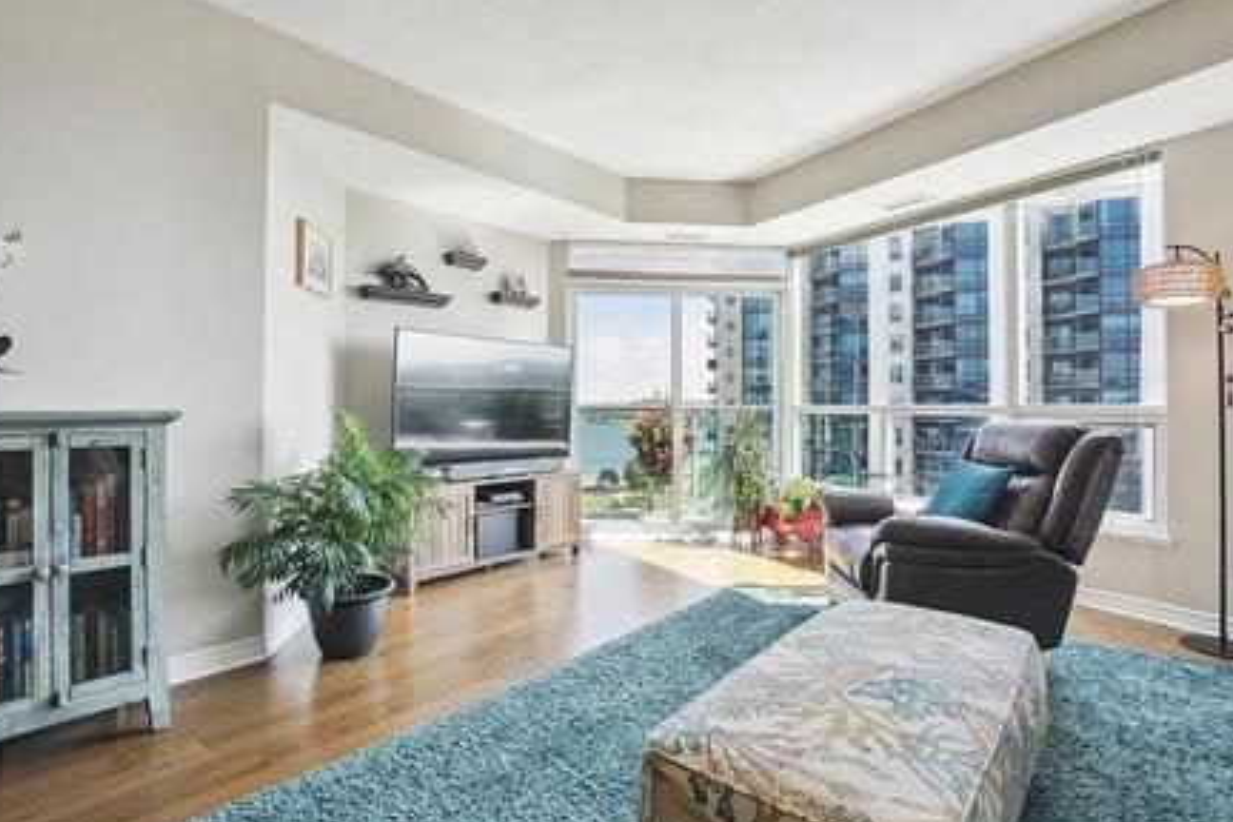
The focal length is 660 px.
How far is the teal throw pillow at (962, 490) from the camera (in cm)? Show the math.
Edge pixels: (923, 511), (1013, 470)
Actual size: about 40.9 cm
Apparent size = sqrt((1013 - 923)^2 + (511 - 470)^2) = 99 px
Depth = focal length * actual size / apparent size = 660 * 40.9 / 99 = 272.7 cm
